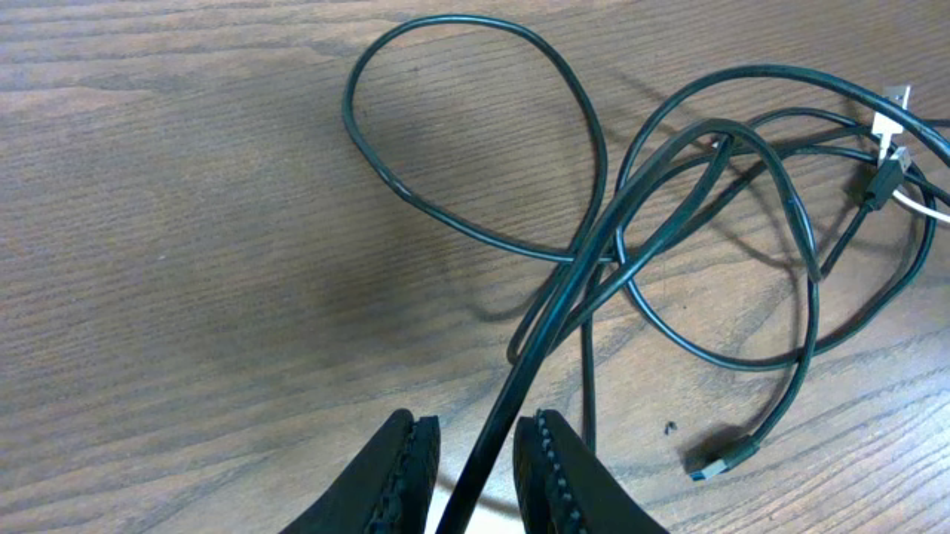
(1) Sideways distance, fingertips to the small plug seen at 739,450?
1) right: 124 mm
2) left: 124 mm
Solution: 1
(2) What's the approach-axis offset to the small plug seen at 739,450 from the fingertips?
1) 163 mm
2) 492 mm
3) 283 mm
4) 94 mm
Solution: 4
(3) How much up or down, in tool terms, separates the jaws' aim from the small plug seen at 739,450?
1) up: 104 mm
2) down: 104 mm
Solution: 2
